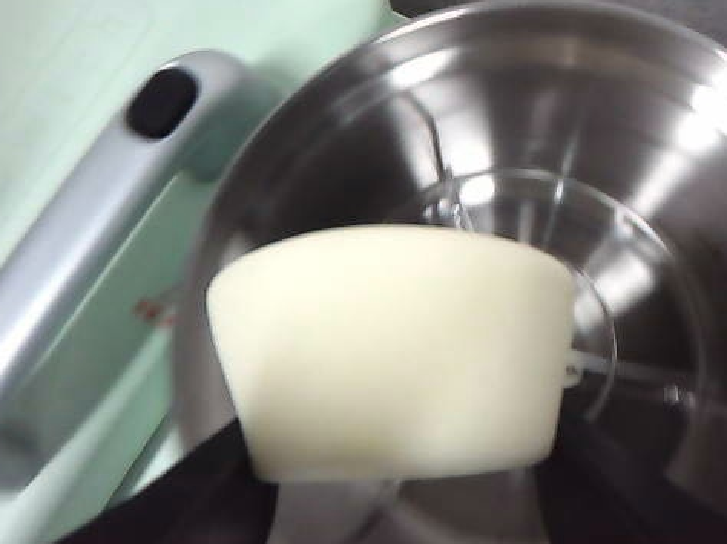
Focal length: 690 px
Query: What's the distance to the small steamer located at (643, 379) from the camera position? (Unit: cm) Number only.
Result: 18
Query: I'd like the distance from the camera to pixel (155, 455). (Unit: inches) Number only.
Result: 10
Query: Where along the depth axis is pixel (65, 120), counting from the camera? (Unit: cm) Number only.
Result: 24
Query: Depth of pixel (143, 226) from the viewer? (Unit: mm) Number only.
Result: 218
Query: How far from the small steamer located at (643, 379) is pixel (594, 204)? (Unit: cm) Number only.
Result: 5
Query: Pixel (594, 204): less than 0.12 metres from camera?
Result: Nope
